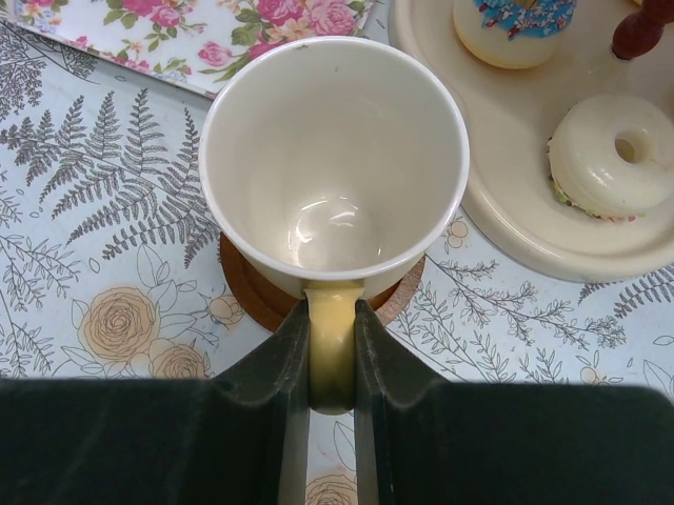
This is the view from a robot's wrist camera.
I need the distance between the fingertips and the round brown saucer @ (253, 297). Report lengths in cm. 7.7 cm.
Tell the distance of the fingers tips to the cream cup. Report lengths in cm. 6.5 cm.
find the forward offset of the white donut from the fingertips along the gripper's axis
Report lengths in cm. 9.5 cm.
